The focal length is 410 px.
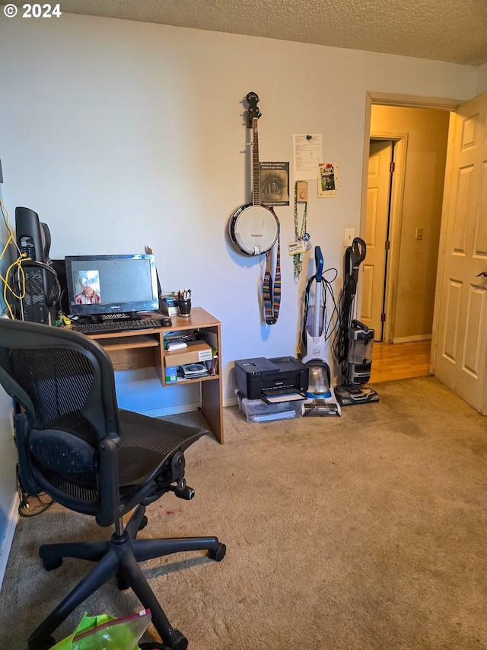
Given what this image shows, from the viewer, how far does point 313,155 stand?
280 centimetres

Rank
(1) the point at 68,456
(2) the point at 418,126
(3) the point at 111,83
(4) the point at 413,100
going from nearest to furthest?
(1) the point at 68,456, (3) the point at 111,83, (4) the point at 413,100, (2) the point at 418,126

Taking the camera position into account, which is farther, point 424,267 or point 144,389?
point 424,267

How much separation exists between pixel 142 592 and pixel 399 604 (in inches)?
33.7

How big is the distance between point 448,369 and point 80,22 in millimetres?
3326

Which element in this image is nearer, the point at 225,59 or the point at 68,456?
the point at 68,456

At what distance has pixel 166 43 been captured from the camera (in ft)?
7.82

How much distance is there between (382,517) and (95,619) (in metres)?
1.22

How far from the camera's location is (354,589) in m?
1.44

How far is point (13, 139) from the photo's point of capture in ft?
7.30

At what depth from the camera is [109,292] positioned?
7.51 feet

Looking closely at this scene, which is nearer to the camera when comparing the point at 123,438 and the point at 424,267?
the point at 123,438

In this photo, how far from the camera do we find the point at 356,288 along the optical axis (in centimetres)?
304

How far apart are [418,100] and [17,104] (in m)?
2.61

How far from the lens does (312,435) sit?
8.25 feet

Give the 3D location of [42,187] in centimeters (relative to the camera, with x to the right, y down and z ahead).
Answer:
(-114, -78, 232)

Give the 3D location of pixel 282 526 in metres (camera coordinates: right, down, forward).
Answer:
(0.17, 0.86, 1.74)

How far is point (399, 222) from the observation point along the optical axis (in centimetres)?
409

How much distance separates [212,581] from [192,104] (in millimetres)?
2500

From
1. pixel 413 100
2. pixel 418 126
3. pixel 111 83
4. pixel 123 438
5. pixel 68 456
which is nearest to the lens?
pixel 68 456

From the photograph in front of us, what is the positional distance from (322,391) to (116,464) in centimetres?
200

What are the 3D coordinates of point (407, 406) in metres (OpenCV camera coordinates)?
(1.16, 0.58, 2.90)

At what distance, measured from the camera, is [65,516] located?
183 centimetres
